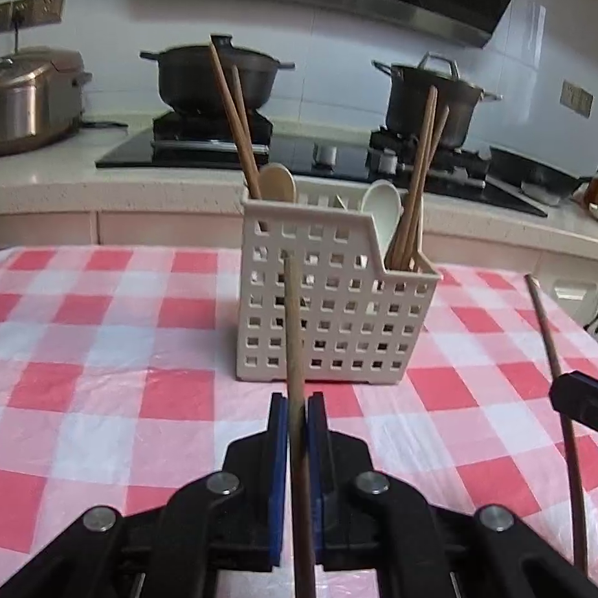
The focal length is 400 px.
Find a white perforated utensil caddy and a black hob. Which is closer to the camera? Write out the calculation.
White perforated utensil caddy: pixel (362, 312), depth ~ 28.8 cm
Black hob: pixel (459, 173), depth ~ 75.3 cm
Depths: 28.8 < 75.3
Answer: white perforated utensil caddy
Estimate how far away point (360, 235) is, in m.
0.25
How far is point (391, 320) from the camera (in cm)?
29.5
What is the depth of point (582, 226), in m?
0.69
